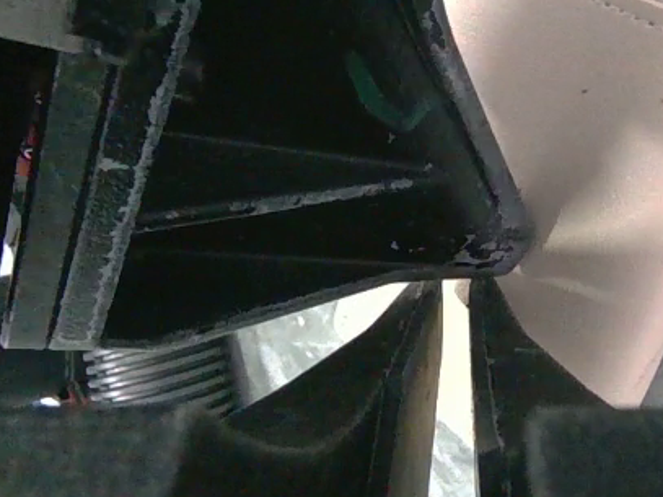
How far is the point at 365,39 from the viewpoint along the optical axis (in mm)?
87

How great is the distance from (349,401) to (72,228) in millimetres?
34

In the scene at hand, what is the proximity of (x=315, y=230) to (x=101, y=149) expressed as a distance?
0.044 metres

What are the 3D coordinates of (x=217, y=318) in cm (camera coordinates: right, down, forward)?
(-1.5, 1.0, 10.4)

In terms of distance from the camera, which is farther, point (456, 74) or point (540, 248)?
point (540, 248)

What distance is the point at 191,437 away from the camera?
0.118ft

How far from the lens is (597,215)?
0.122 meters

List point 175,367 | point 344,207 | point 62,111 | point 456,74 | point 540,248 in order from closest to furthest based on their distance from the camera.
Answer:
point 62,111, point 456,74, point 344,207, point 540,248, point 175,367

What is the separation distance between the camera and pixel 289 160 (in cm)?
9.7

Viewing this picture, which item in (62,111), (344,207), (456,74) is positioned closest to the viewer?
(62,111)

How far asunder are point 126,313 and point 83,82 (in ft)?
0.129

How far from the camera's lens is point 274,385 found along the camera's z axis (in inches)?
10.33

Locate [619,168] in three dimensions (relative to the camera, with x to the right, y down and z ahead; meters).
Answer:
(0.050, -0.014, 0.116)

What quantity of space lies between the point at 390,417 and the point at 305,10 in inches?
1.84

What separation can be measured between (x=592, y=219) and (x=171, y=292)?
7.2 cm

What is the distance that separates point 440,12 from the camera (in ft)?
0.260

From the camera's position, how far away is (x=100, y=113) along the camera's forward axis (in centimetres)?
7.0

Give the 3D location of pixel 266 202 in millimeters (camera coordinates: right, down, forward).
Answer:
(-8, -6, 93)

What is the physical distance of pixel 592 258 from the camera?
12.5cm

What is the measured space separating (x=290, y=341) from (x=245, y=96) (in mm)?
168

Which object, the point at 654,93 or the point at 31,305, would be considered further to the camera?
the point at 654,93

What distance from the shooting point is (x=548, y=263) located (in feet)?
0.434

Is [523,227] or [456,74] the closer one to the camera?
[456,74]
